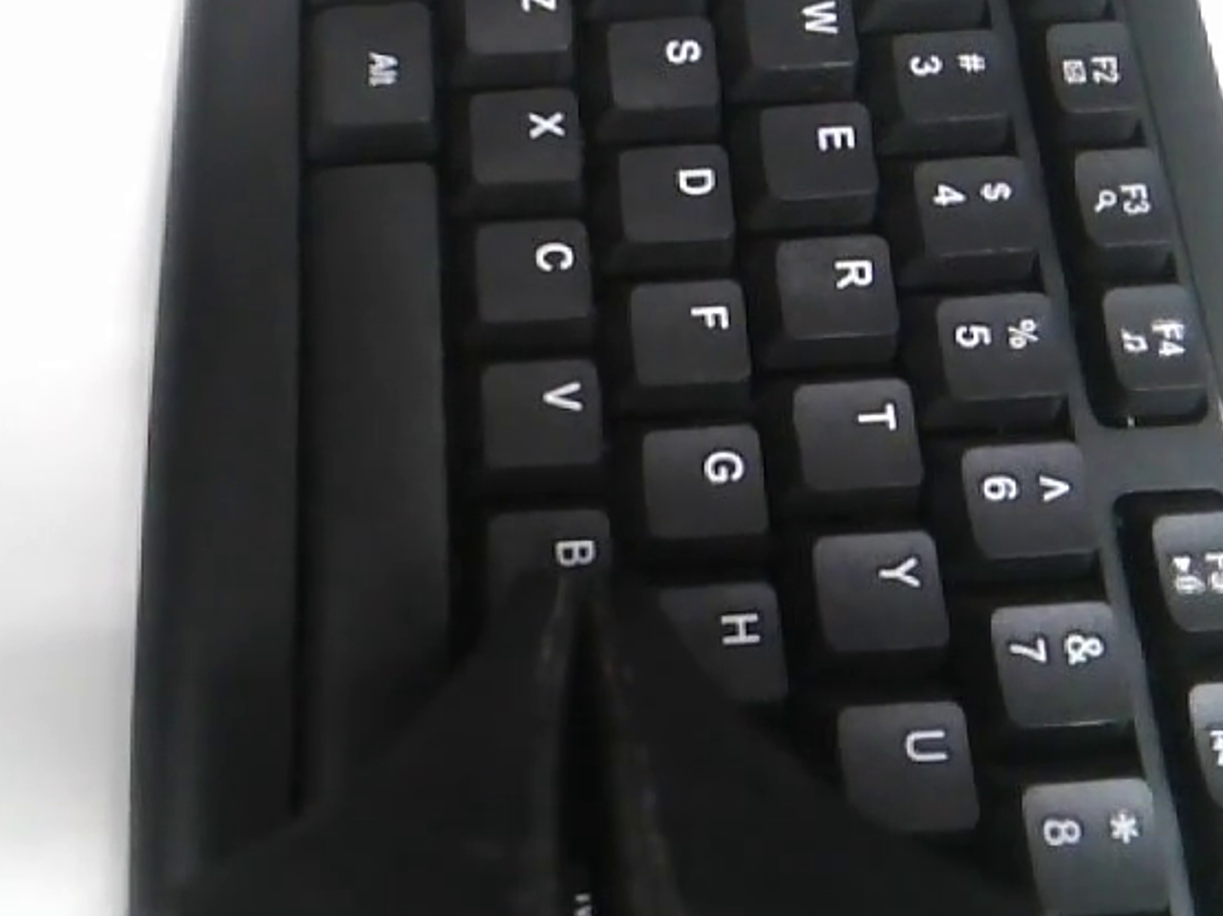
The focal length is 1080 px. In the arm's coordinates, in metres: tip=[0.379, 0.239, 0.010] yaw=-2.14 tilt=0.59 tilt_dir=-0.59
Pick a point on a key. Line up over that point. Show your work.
Key: at (369, 51)
Spot straight below the gripper: (579, 707)
Error right in the picture ≈ -0.029 m
Error up in the picture ≈ 0.084 m
Picture right, in the arm's axes = (cos(yaw), sin(yaw)) = (cos(-2.14), sin(-2.14)) = (-0.539, -0.842)
Picture up, in the arm's axes = (-sin(yaw), cos(yaw)) = (0.842, -0.539)
Move = error right × picture right + error up × picture up = -0.029 × (-0.539, -0.842) + 0.084 × (0.842, -0.539) = (0.086, -0.021) m
New position = tip + move = (0.379, 0.239) + (0.086, -0.021) = (0.465, 0.218) m
Distance to move = √(0.086² + (-0.021)²) = 0.089 m
Lined up before moving (within 0.02 m)? 0.089 ≥ 0.02, so no
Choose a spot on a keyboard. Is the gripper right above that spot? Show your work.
Keyboard: at (791, 277)
Spot straight below the gripper: (579, 707)
Error right in the picture ≈ 0.026 m
Error up in the picture ≈ 0.052 m
Picture right, in the arm's axes = (cos(yaw), sin(yaw)) = (cos(-2.14), sin(-2.14)) = (-0.539, -0.842)
Picture up, in the arm's axes = (-sin(yaw), cos(yaw)) = (0.842, -0.539)
Move = error right × picture right + error up × picture up = 0.026 × (-0.539, -0.842) + 0.052 × (0.842, -0.539) = (0.030, -0.050) m
New position = tip + move = (0.379, 0.239) + (0.030, -0.050) = (0.409, 0.189) m
Distance to move = √(0.030² + (-0.050)²) = 0.058 m
Lined up (within 0.02 m)? 0.058 ≥ 0.02, so no
